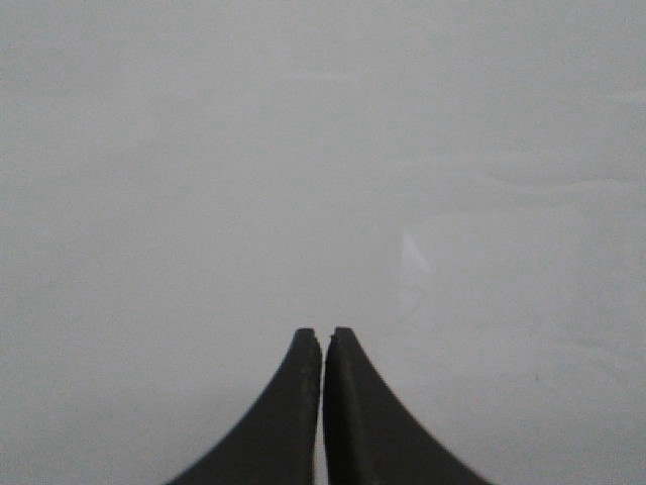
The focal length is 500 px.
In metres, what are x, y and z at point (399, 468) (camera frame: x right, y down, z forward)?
(0.010, 0.032, 0.065)

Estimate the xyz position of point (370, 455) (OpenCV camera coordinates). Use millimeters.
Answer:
(6, 31, 68)

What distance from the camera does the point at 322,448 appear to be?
106 mm

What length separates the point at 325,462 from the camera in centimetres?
10.3

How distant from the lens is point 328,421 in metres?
0.10

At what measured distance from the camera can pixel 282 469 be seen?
0.06 metres

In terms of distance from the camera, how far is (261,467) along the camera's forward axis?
6.4 centimetres

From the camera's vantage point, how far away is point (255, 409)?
0.259ft

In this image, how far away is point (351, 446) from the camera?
0.07m

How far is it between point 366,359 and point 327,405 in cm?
1.3

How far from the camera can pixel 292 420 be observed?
0.08m

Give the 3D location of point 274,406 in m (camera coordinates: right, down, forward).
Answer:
(-0.008, 0.029, 0.079)

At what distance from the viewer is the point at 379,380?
0.09m
